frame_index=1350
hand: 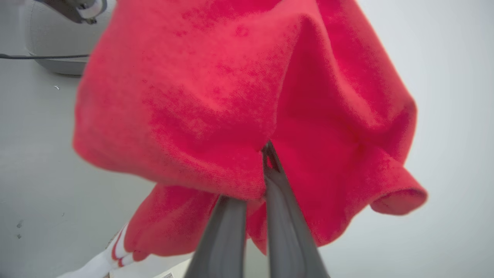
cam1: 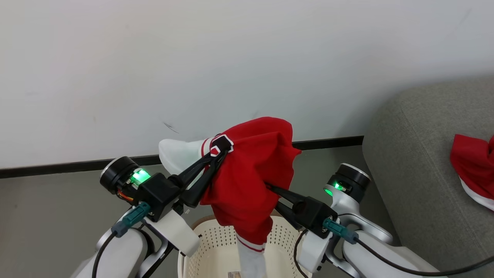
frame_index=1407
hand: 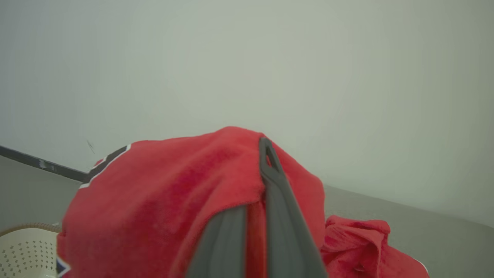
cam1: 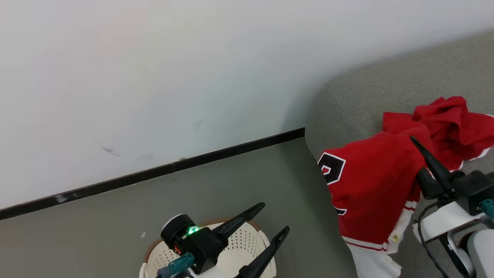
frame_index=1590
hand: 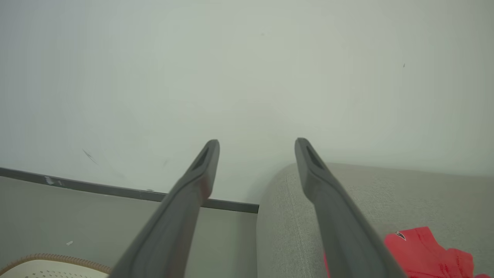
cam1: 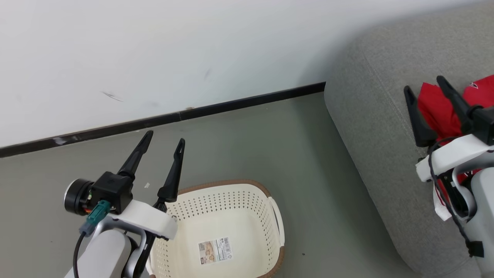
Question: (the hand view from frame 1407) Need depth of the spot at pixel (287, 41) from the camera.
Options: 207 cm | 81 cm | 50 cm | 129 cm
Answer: 50 cm

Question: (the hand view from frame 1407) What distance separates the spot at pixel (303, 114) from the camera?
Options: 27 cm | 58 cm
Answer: 58 cm

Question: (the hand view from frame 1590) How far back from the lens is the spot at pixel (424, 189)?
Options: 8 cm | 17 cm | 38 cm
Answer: 38 cm

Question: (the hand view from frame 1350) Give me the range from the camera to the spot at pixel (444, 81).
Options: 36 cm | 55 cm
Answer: 36 cm

